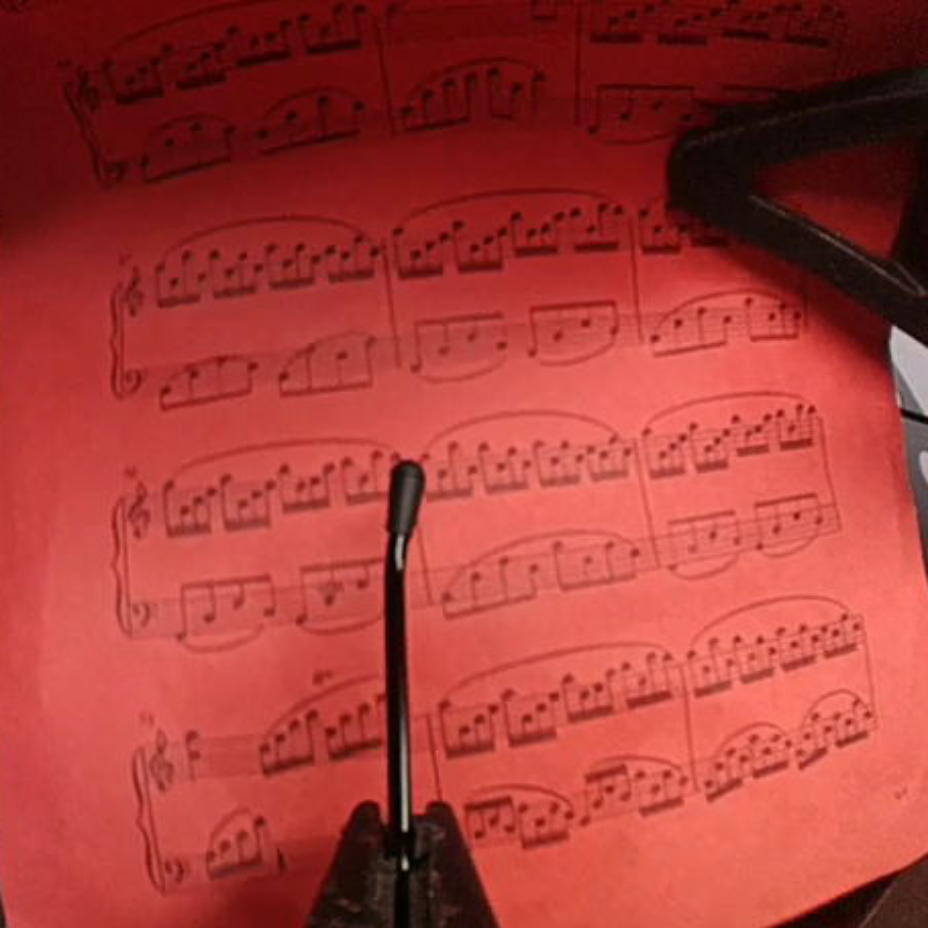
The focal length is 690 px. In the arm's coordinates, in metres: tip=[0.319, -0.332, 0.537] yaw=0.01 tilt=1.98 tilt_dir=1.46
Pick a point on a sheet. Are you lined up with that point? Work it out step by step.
Sheet: at (333, 223)
Where the gripper would land if it went straight down: (402, 833)
Offset right in the image: about 0.015 m (measured parallel to the ground, though from here the point appears left of the landing spot)
Offset up in the image: about 0.028 m
Image right, in the arm's axes = (cos(yaw), sin(yaw)) = (cos(0.01), sin(0.01)) = (1.000, 0.010)
Image up, in the arm's axes = (-sin(yaw), cos(yaw)) = (-0.010, 1.000)
Move = offset right * image right + offset up * image up = 0.015 * (1.000, 0.010) + 0.028 * (-0.010, 1.000) = (0.015, 0.028) m
Target = tip + move = (0.319, -0.332) + (0.015, 0.028) = (0.334, -0.304) m
Distance to move = sqrt(0.015^2 + 0.028^2) = 0.032 m
Lined up (within 0.02 m)? 0.032 >= 0.02, so no
